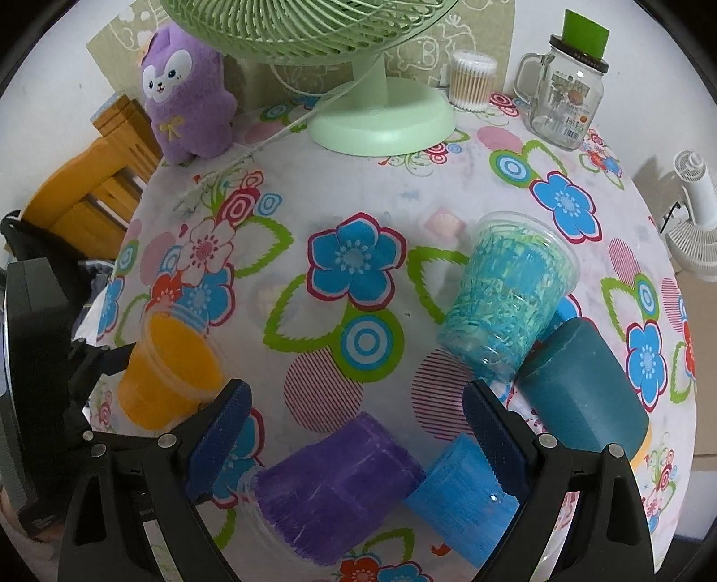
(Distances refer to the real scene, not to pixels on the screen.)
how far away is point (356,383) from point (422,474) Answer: approximately 7.7 centimetres
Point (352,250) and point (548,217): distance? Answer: approximately 18.3 centimetres
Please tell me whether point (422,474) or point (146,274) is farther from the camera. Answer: point (146,274)
